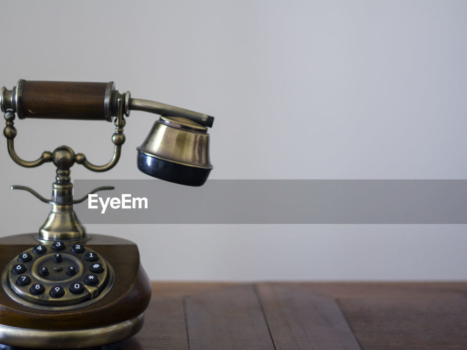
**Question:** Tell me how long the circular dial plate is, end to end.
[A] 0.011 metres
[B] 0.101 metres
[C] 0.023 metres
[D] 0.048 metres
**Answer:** [B]

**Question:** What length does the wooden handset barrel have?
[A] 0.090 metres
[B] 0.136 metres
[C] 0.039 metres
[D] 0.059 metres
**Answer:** [A]

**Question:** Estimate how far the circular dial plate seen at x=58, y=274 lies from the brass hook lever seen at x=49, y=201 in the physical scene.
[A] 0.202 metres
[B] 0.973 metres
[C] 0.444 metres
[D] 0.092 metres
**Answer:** [D]

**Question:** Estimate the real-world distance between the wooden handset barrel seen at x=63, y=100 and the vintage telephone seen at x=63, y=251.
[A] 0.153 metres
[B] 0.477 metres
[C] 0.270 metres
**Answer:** [A]

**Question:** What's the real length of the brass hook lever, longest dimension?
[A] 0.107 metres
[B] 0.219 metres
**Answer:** [A]

